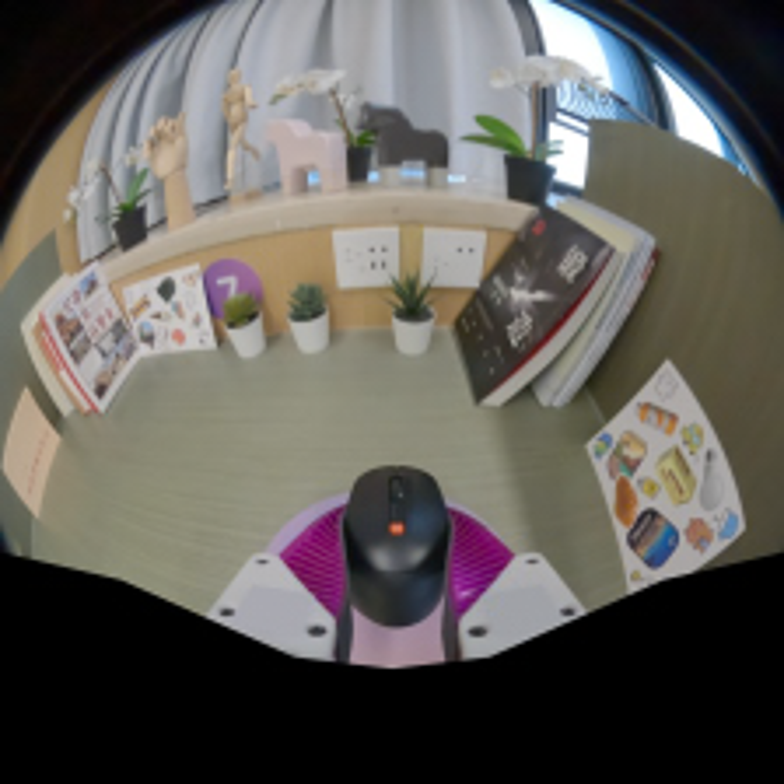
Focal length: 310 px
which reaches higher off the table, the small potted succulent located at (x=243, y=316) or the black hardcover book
black hardcover book
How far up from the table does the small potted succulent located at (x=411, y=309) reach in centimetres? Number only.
9.9
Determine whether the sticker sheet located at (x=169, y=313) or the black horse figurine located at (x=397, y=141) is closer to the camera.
black horse figurine
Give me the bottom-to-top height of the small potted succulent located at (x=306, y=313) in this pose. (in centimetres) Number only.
9.7
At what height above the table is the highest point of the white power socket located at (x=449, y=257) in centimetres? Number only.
15.9
